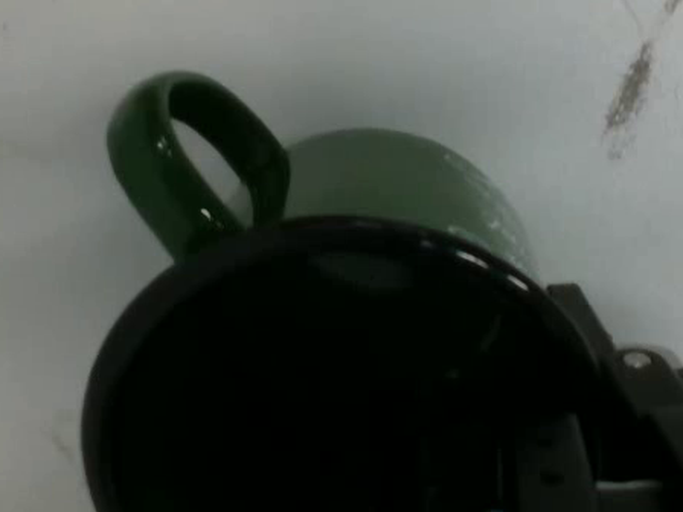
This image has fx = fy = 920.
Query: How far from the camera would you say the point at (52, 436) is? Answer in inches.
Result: Around 10.2 inches
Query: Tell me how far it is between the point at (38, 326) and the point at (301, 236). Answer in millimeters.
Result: Around 140 millimeters
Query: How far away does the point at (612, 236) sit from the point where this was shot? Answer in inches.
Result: Around 8.9 inches
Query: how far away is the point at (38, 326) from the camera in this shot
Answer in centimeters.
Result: Around 25.3 centimeters
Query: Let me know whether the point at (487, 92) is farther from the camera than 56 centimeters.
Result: No
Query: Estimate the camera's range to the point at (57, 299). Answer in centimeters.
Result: Around 25.1 centimeters
